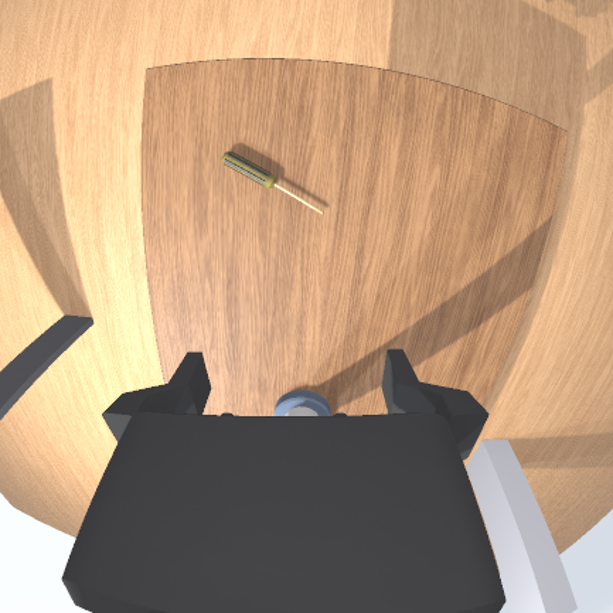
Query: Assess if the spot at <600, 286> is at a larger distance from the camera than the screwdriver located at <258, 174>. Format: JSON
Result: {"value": true}
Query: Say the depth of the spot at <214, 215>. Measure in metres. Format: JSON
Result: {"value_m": 0.381}
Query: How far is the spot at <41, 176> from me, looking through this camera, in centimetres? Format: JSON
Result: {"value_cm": 109.0}
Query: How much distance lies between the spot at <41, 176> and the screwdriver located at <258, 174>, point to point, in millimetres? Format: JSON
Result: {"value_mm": 1479}
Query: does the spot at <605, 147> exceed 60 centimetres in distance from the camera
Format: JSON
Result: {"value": true}
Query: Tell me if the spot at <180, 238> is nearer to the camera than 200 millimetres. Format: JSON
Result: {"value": false}
